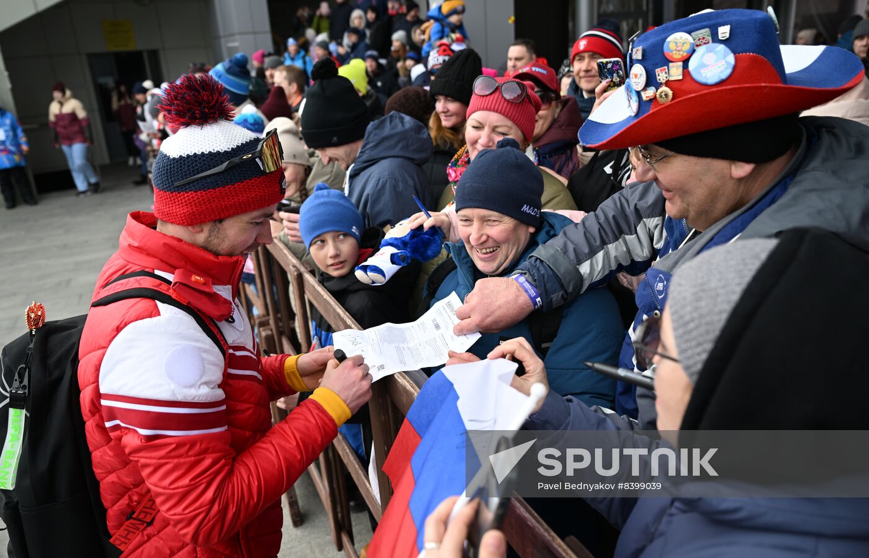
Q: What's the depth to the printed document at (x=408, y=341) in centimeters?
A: 131.4 centimetres
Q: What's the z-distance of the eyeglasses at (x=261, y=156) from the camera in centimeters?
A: 116.9 centimetres
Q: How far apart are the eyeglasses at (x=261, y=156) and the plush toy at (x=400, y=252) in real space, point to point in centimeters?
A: 43.7 centimetres
